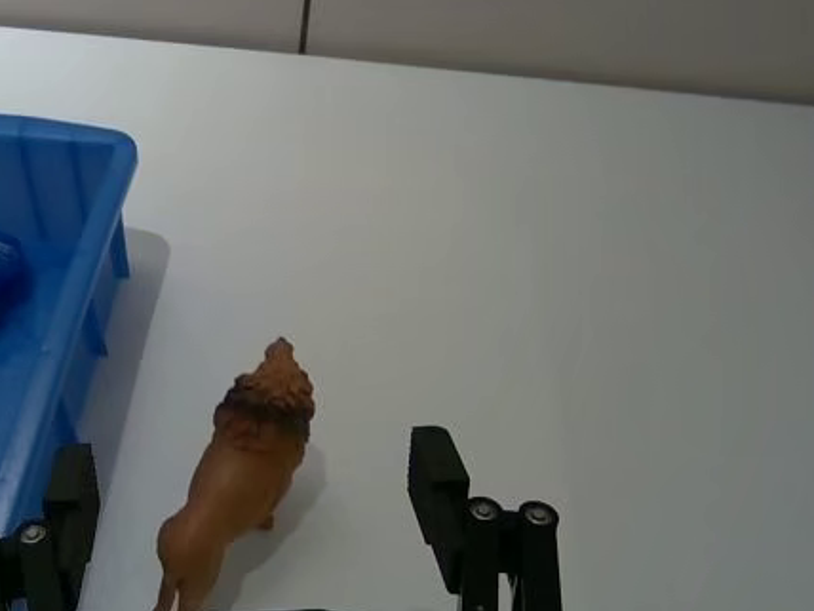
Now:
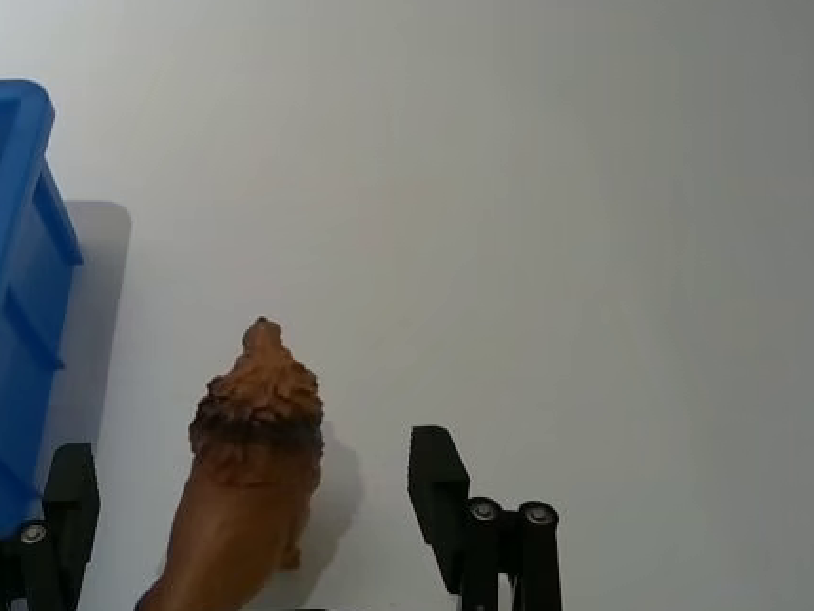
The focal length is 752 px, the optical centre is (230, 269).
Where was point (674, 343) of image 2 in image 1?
[570, 413]
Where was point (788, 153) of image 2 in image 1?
[679, 287]
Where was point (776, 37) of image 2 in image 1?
[688, 197]
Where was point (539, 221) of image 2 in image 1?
[486, 307]
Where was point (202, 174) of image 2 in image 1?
[231, 223]
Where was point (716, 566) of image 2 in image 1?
[571, 573]
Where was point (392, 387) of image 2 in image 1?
[358, 411]
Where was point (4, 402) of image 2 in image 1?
[73, 371]
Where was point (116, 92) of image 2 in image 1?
[168, 144]
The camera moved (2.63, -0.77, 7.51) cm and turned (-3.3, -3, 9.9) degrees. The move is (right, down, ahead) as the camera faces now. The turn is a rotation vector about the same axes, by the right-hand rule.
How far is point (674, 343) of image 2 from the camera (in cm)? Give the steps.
Match in image 1: (570, 413)
Lens distortion: small
Without the rotation = (570, 413) rotated by (3.3, 3, -9.9) degrees = (632, 307)
Parallax in x = 632 - 674 = -42 px
Pixels from centre = 632 - 230 = 402 px
Depth = (focal length * move right - pixels from centre * move ahead) / parallax = (752 * 2.63 - 402 * 7.51) / (-42) = (1977.76 - 3019.02) / (-42) = -1041.26 / (-42) = 24.8 cm
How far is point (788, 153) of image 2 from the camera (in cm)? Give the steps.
Match in image 1: (679, 287)
Lens distortion: small
Without the rotation = (679, 287) rotated by (3.3, 3, -9.9) degrees = (728, 160)
Parallax in x = 728 - 788 = -60 px
Pixels from centre = 728 - 230 = 498 px
Depth = (focal length * move right - pixels from centre * move ahead) / parallax = (752 * 2.63 - 498 * 7.51) / (-60) = (1977.76 - 3739.98) / (-60) = -1762.22 / (-60) = 29.4 cm
